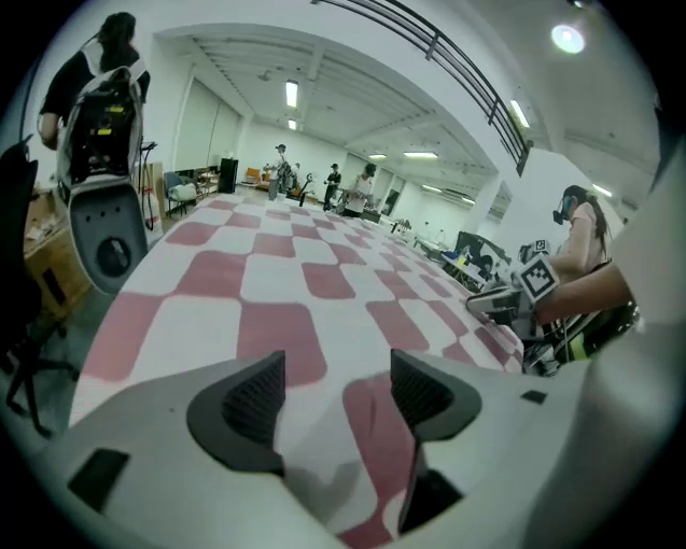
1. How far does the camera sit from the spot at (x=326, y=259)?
about 28.7 centimetres
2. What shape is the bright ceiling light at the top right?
The bright light at the top right looks round.
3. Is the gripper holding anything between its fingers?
No, the gripper's fingers are apart with nothing held between them.
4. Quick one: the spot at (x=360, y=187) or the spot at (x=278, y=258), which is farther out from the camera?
the spot at (x=360, y=187)
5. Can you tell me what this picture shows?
A gripper's two dark fingertips point over a red-and-white checkered surface in a large white room where several people are standing or working.
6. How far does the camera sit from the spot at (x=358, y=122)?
about 320.8 centimetres
